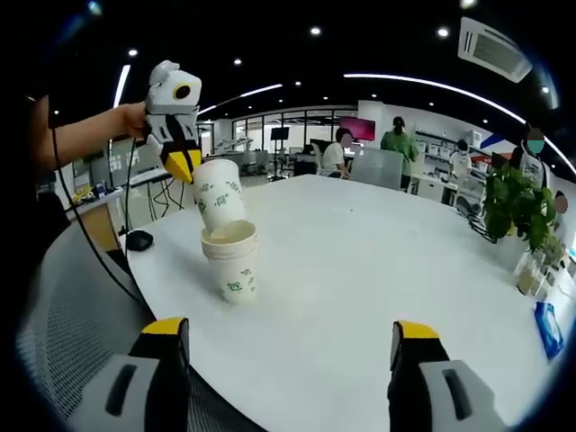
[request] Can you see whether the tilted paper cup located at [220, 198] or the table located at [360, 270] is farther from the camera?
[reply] table
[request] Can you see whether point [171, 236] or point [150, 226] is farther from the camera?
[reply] point [150, 226]
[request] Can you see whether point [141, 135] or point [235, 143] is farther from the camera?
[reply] point [235, 143]
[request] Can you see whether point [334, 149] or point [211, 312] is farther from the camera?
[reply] point [334, 149]
